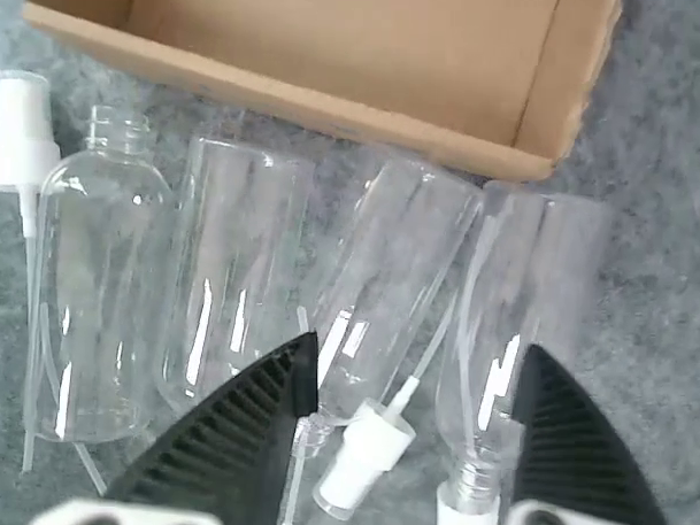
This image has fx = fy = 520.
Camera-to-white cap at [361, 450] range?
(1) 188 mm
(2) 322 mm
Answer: (1) 188 mm
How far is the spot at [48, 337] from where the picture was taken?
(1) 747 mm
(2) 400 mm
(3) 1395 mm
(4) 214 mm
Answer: (4) 214 mm
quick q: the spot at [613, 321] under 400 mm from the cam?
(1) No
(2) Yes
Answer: (2) Yes
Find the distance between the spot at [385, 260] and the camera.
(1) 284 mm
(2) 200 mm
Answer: (2) 200 mm
